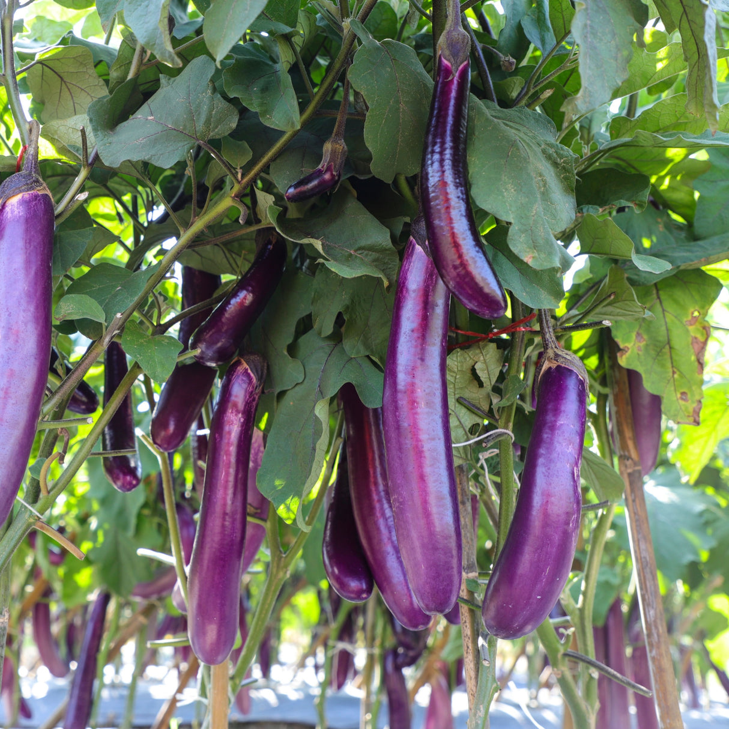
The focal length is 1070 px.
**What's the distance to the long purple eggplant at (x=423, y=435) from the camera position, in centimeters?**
About 64.1 centimeters.

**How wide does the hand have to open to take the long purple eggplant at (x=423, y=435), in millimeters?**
About 39 millimeters.

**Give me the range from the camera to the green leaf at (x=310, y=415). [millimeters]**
About 775 millimeters.

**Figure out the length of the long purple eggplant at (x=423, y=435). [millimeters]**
About 227 millimeters.

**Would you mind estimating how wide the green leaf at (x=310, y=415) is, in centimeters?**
About 7.1 centimeters.

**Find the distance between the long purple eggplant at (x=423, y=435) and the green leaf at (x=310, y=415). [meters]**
About 0.153 meters.

